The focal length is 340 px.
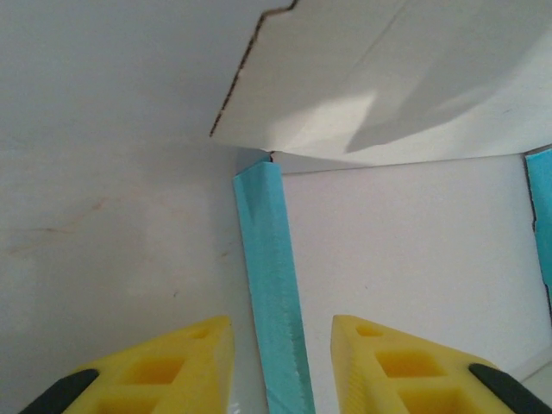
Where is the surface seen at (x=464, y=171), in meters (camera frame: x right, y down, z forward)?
(0.101, -0.019, 0.181)

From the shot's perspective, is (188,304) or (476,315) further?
(476,315)

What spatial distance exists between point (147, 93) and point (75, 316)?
70 millimetres

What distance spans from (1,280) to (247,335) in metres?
0.073

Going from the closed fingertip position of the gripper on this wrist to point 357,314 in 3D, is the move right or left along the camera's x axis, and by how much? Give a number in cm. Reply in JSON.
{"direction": "right", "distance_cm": 3.2}

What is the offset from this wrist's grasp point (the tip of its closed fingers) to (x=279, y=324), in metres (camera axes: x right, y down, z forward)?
(-0.001, 0.000, 0.006)

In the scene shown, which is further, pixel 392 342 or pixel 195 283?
pixel 195 283

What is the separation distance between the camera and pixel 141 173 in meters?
0.105

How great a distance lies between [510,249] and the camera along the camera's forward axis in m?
0.196

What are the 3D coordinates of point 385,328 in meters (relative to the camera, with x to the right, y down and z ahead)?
(0.026, 0.029, 0.080)

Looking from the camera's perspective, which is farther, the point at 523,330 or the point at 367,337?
the point at 523,330

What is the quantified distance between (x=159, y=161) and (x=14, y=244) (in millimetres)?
45

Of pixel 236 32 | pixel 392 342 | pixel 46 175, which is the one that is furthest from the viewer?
pixel 236 32

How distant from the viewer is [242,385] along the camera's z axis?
11.5 cm

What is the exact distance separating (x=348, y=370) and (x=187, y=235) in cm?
6.3

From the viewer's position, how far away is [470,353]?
172 mm

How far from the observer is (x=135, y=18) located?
0.108m

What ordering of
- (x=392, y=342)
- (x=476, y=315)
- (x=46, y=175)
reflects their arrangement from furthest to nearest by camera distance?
(x=476, y=315) → (x=46, y=175) → (x=392, y=342)

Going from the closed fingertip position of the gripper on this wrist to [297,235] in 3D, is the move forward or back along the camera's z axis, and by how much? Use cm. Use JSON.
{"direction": "forward", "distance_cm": 3.6}

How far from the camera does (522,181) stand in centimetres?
20.9

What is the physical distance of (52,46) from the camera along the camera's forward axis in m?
0.097

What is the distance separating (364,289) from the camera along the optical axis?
0.468 ft

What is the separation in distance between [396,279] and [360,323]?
7.6cm

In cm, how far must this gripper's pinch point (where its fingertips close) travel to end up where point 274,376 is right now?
2.4

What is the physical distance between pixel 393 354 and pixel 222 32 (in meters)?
0.115

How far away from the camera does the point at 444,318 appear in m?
0.165

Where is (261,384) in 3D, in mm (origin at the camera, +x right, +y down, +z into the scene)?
(-5, 62, 118)
